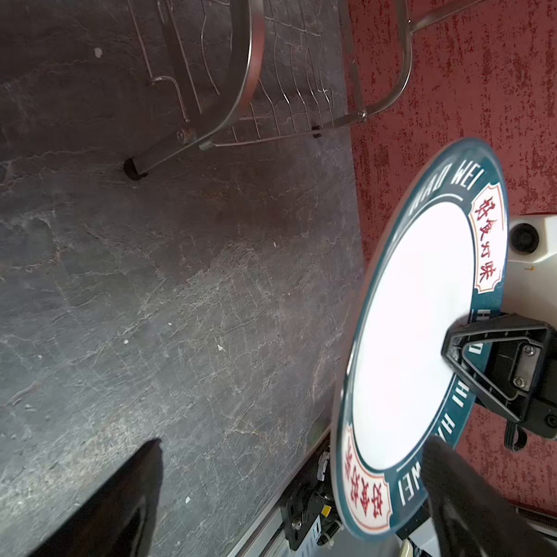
Prompt: How far is the plate beneath from where the fingertips are?
A: 12 centimetres
B: 5 centimetres
Response: A

